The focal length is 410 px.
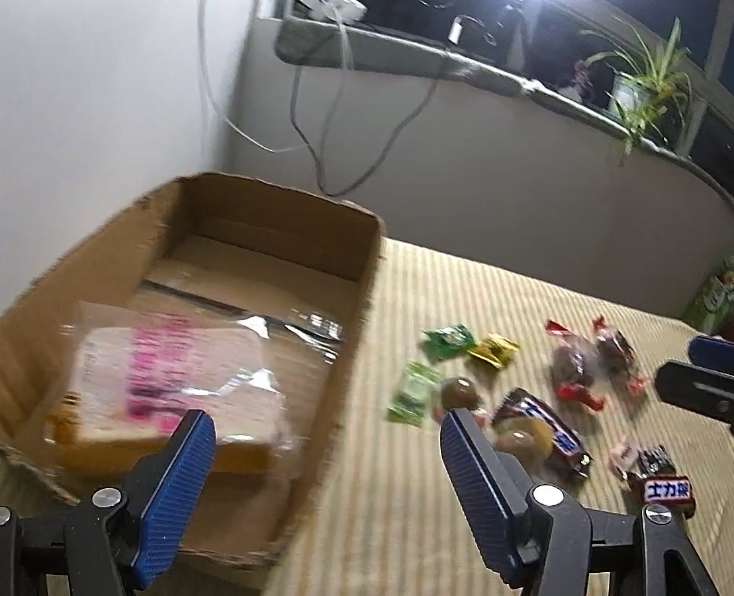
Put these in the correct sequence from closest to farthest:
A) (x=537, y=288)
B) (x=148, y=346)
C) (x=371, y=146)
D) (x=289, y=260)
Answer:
1. (x=148, y=346)
2. (x=289, y=260)
3. (x=537, y=288)
4. (x=371, y=146)

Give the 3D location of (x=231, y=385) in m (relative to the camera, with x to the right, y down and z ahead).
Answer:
(-0.064, 0.042, 0.184)

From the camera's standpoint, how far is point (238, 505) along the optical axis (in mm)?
167

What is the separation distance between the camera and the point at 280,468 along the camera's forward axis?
0.18m

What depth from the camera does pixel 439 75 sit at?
0.59 meters

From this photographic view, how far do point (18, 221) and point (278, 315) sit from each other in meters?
0.20

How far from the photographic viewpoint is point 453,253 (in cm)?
78.9

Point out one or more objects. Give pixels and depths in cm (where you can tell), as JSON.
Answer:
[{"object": "open cardboard box", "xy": [330, 333], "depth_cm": 27.8}, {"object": "white wall", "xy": [40, 101], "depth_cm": 17.2}, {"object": "green carton", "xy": [721, 293]}, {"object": "yellow packet", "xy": [496, 348], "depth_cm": 30.5}, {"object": "window ledge", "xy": [470, 62]}, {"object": "potted plant", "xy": [642, 81], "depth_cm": 58.0}]

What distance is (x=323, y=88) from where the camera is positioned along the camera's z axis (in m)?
0.60

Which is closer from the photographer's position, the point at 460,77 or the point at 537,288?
the point at 537,288

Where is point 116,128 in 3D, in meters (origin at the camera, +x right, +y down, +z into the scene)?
(-0.213, -0.150, 0.282)

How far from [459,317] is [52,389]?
0.30 metres

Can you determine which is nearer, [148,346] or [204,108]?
[148,346]

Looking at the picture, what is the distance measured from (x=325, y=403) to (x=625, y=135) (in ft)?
2.47

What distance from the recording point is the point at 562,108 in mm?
609

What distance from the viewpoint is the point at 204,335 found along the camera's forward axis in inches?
7.61

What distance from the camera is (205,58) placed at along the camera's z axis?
41.8cm

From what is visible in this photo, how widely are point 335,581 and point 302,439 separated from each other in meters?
0.08
